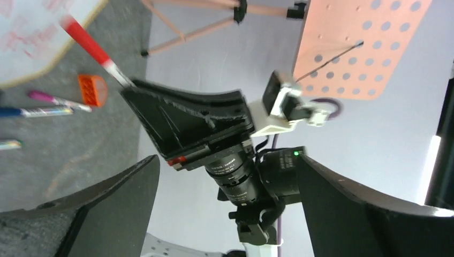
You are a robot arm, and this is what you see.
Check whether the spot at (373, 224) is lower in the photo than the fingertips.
yes
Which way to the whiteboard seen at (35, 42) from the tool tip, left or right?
left
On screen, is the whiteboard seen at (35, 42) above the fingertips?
yes
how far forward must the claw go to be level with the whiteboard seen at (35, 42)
~6.7 in
